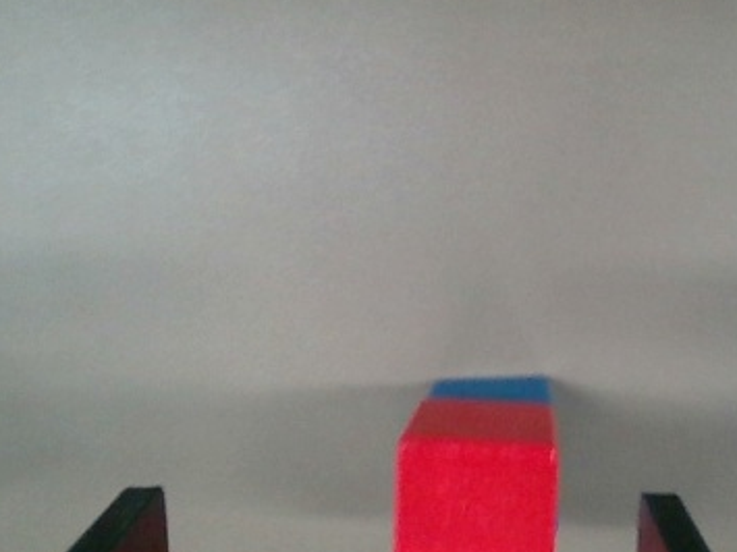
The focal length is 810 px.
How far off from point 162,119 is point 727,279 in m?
0.25

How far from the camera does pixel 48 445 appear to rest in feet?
1.25

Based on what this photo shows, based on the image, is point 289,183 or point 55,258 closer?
point 289,183

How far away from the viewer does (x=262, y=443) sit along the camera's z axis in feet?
1.18

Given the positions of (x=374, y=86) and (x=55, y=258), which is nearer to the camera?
(x=374, y=86)

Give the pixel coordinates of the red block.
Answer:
(478, 505)

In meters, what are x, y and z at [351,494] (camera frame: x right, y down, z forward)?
(-0.006, 0.094, 0.355)

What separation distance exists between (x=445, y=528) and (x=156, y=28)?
9.42 inches

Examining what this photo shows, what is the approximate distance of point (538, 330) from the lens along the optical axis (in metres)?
0.33

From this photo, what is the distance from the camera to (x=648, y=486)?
0.33 metres

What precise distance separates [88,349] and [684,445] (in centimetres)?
26.0

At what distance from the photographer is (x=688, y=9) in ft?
1.01

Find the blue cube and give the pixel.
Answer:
[493,391]

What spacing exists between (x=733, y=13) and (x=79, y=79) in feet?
0.92

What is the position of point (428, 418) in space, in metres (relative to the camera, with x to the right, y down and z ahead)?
(0.022, 0.050, 0.289)

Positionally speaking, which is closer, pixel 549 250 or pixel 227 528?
pixel 549 250

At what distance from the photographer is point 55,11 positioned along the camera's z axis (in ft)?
1.18

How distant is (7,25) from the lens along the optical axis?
365mm

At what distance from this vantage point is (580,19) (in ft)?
1.04
